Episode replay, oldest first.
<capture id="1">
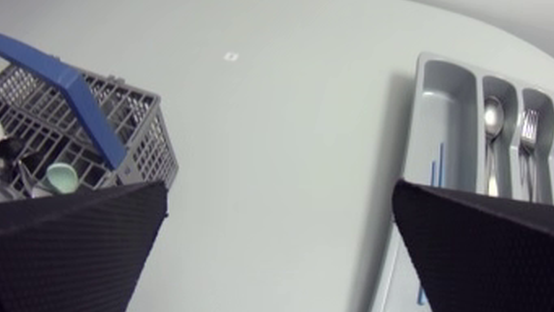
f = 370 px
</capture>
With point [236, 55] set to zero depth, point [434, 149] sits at -91 millimetres.
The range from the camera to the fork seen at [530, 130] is 431 millimetres.
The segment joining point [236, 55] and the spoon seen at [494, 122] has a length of 382 millimetres.
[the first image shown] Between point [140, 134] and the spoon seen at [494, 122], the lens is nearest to point [140, 134].
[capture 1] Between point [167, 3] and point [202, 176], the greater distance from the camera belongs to point [167, 3].
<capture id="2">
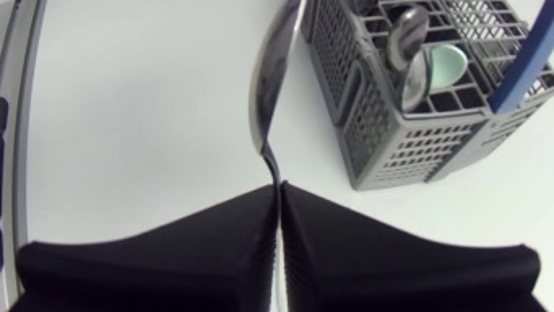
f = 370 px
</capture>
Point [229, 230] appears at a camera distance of 70 millimetres.
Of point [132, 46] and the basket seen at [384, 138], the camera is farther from point [132, 46].
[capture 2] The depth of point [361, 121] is 259 millimetres.
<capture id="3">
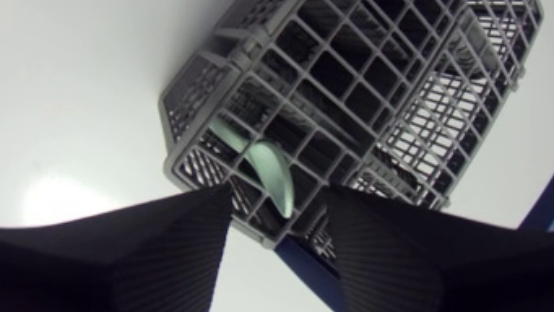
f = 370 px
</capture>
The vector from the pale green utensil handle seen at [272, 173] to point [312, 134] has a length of 26 millimetres.
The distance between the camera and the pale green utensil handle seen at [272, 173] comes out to 138 millimetres.
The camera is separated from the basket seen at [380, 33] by 155 millimetres.
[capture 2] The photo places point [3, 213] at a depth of 236 millimetres.
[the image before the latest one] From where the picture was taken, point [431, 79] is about 179 millimetres away.
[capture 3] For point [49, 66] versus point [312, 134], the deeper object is point [49, 66].
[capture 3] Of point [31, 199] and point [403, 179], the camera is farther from point [31, 199].
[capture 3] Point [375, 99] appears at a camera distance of 163 millimetres.
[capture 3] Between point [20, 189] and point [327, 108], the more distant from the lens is point [20, 189].
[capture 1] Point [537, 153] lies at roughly 420 millimetres from the camera.
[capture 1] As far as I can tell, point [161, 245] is 365 millimetres from the camera.
